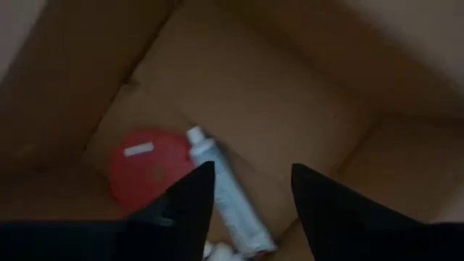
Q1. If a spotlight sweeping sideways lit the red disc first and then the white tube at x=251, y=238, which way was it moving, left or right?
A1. Right

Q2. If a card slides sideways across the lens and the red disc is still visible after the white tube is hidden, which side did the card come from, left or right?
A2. Right

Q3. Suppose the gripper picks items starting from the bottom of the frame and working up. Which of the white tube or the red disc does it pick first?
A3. The white tube

